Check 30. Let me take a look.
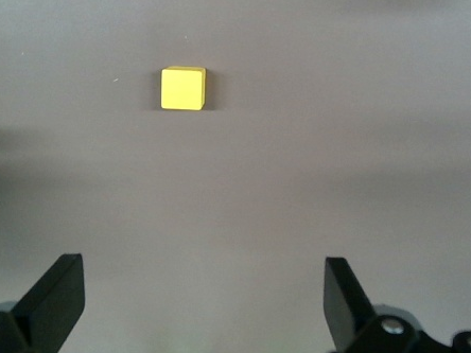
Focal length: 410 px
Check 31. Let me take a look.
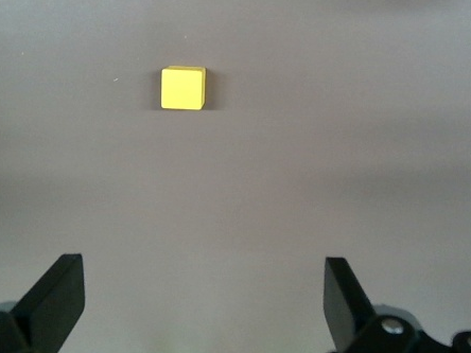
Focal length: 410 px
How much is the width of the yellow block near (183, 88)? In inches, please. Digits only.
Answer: 2.2
